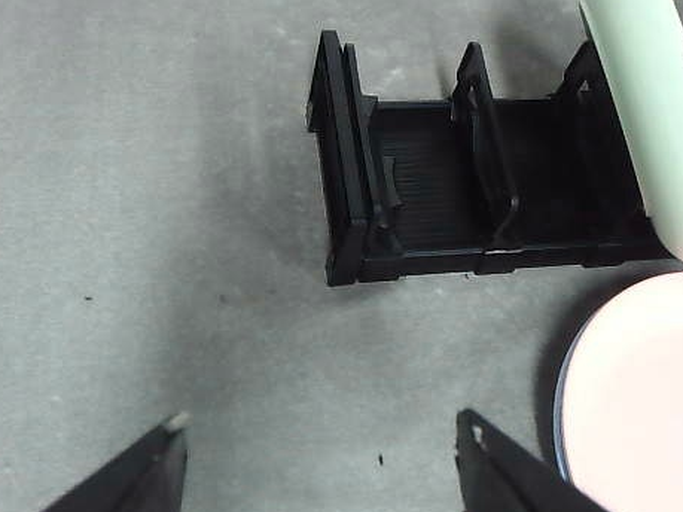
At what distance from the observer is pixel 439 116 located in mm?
441

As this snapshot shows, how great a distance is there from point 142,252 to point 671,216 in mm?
276

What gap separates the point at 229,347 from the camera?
37.2 cm

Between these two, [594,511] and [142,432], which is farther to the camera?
[142,432]

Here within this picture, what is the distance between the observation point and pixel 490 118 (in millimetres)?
379

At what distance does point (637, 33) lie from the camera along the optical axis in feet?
0.977

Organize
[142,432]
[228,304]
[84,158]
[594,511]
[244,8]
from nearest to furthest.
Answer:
[594,511] → [142,432] → [228,304] → [84,158] → [244,8]

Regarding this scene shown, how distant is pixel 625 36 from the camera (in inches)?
12.01

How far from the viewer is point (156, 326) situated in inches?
14.60

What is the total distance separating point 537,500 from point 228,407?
28.8 centimetres

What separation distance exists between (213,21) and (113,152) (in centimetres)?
12.2

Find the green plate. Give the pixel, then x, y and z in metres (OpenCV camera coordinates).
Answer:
(655, 93), at (0.133, -0.069, 0.293)

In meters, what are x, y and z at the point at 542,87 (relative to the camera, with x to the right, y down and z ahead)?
(0.140, -0.118, 0.481)

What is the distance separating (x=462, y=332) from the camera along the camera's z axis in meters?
0.396

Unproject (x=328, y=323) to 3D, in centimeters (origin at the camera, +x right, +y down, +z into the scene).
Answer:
(-0.8, 3.9, 38.6)

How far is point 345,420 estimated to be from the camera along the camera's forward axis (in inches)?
14.35

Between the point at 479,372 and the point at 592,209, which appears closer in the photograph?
the point at 479,372

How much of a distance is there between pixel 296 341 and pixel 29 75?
24.1cm
